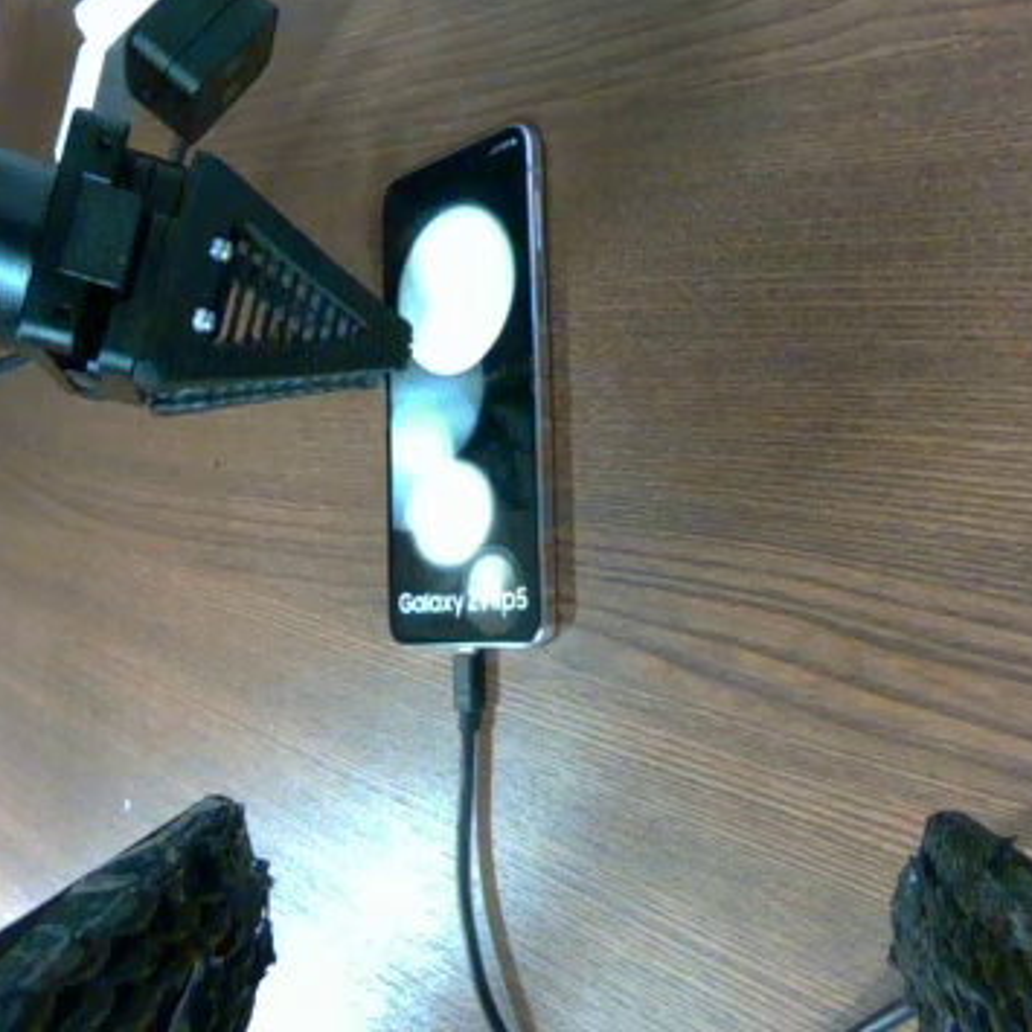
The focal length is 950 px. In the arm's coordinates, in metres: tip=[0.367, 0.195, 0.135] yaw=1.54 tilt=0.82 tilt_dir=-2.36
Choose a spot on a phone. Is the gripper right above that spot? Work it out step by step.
Phone: at (466, 263)
Spot straight below the gripper: (998, 717)
Gap right in the picture: about -0.161 m
Gap up in the picture: about 0.137 m
Picture right, in the arm's axes = (cos(yaw), sin(yaw)) = (cos(1.54), sin(1.54)) = (0.031, 1.000)
Picture up, in the arm's axes = (-sin(yaw), cos(yaw)) = (-1.000, 0.031)
Move = gap right * picture right + gap up * picture up = -0.161 * (0.031, 1.000) + 0.137 * (-1.000, 0.031) = (-0.142, -0.157) m
Target = tip + move = (0.367, 0.195) + (-0.142, -0.157) = (0.225, 0.038) m
Distance to move = sqrt((-0.142)^2 + (-0.157)^2) = 0.212 m
Lined up (within 0.02 m)? 0.212 >= 0.02, so no
